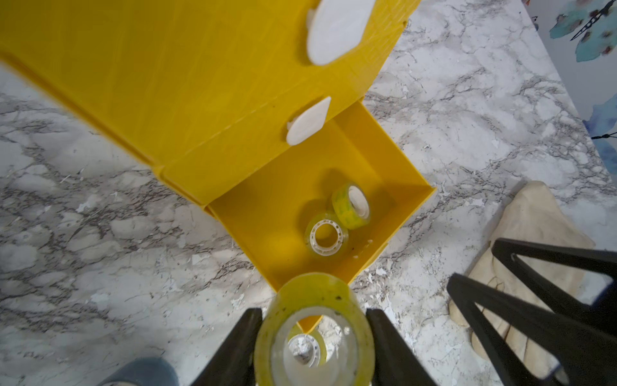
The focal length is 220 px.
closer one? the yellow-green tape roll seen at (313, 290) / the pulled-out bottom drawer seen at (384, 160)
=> the yellow-green tape roll
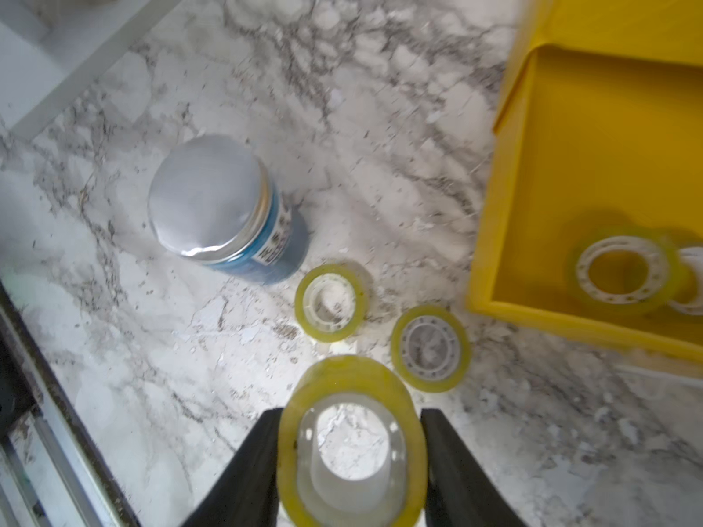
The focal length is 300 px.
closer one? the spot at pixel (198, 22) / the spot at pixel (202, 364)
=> the spot at pixel (202, 364)
